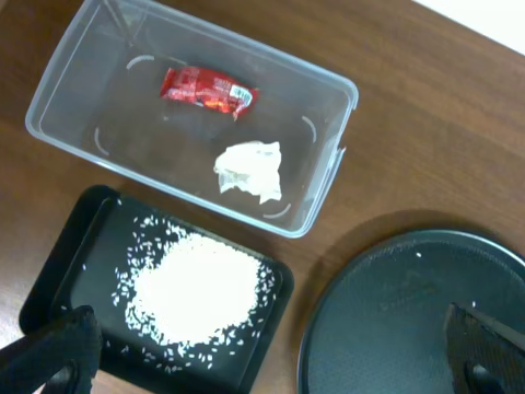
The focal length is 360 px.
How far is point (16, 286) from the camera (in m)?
0.43
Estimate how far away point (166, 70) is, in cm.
48.0
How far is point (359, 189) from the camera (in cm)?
47.6
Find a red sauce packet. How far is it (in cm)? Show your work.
Pixel: (194, 85)
Edge pixels: (165, 77), (253, 104)
Span in pixels = √((253 − 165)² + (104 − 77)²) = 92 px
Actual span ≈ 11.7 cm
Depth = focal length × actual span / span in pixels = 360 × 11.7 / 92 = 45.8 cm
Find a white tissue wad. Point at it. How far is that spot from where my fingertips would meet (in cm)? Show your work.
Where the fingertips would meet: pixel (271, 323), depth ≈ 9.5 cm
White tissue wad: pixel (247, 163), depth ≈ 43.4 cm
Forward = object depth − fingertip depth = 43.4 − 9.5 = 33.9 cm
Right of the fingertips ≈ -3.2 cm
Down from the fingertips ≈ -7.5 cm
Straight-line distance = √(forward² + right² + down²) = √(33.9² + (-3.2)² + (-7.5)²) = 34.9 cm
